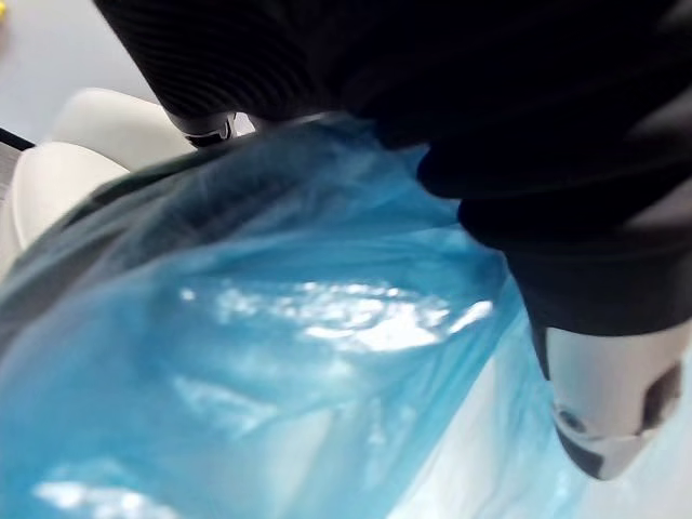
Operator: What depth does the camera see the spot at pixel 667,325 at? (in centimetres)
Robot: 7.3 centimetres
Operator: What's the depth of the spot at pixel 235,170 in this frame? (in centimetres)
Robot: 15.7 centimetres
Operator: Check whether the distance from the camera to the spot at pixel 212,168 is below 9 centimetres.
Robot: No
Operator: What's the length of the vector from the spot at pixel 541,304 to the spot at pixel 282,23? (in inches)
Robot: 3.3 inches
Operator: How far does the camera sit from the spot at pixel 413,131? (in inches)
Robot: 2.6 inches
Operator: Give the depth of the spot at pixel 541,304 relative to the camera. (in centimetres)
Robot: 8.2 centimetres
